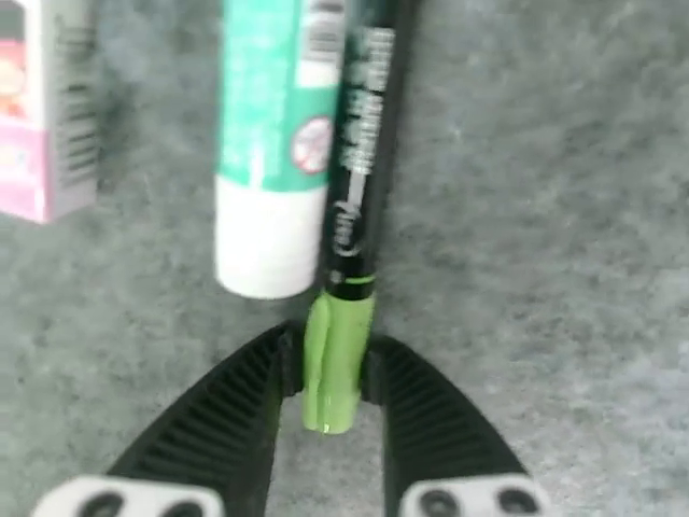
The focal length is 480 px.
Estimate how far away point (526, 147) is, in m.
0.10
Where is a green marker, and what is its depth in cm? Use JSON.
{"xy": [377, 51], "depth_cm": 8.9}
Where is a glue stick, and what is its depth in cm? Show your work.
Position in the image: (283, 49)
Edges: (219, 145), (329, 151)
Apparent size = √((329 − 219)² + (151 − 145)²) = 110 px
True size ≈ 2.0 cm
Distance = focal length × true size / apparent size = 480 × 2.0 / 110 = 8.7 cm
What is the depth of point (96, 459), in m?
0.14
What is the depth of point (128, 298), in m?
0.12
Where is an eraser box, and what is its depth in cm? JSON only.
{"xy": [48, 128], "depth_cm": 8.9}
